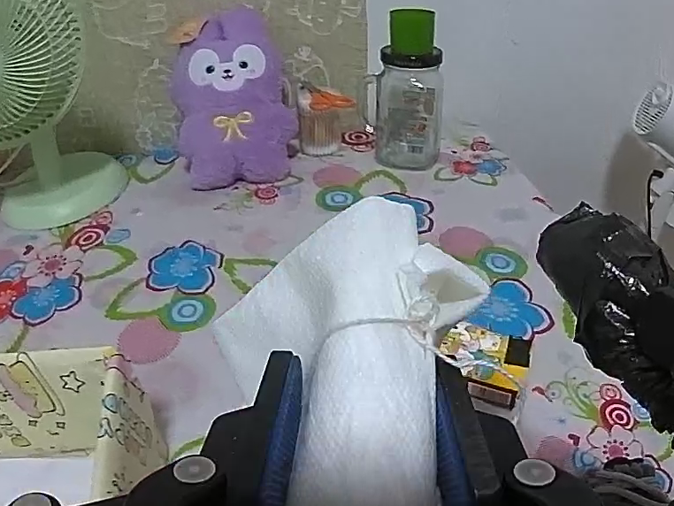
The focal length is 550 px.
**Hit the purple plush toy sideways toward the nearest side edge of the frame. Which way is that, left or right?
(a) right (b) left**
b

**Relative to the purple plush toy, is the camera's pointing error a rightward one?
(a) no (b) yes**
b

